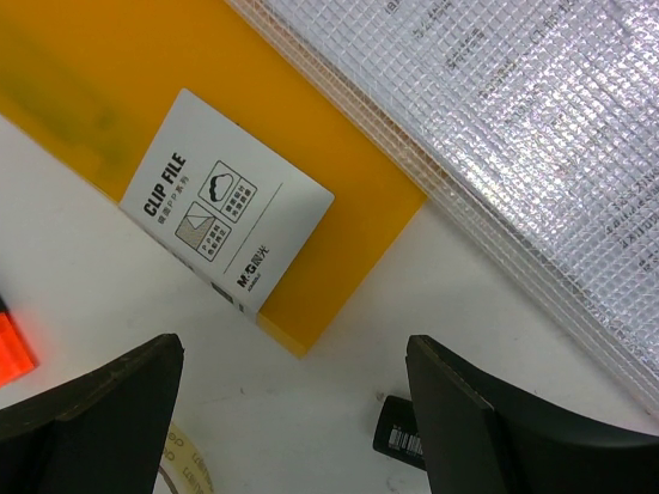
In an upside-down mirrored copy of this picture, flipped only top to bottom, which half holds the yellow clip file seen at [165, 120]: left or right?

Left

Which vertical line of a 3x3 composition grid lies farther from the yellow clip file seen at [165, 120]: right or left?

Right

